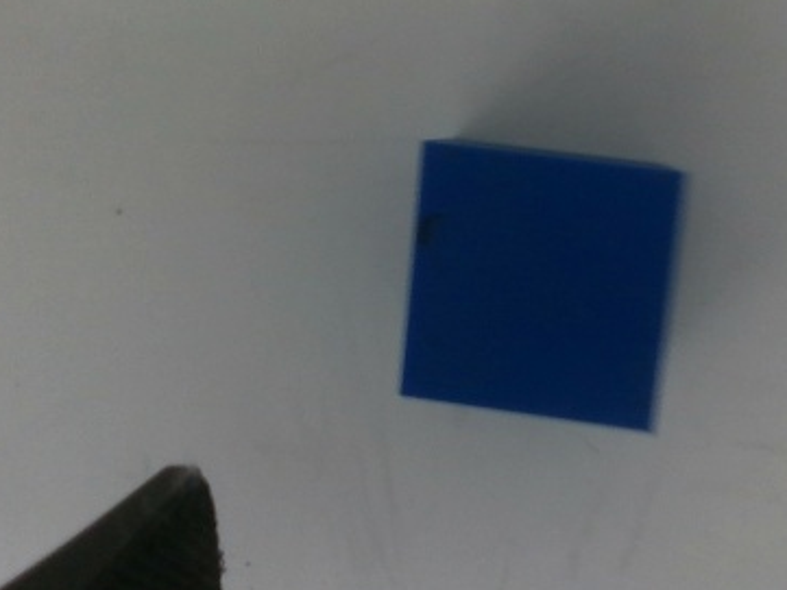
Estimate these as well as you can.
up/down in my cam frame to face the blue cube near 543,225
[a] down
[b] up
b
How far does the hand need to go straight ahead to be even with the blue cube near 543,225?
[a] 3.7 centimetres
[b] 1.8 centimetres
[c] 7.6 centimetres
c
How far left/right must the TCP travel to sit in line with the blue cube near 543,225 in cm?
right 1.0 centimetres
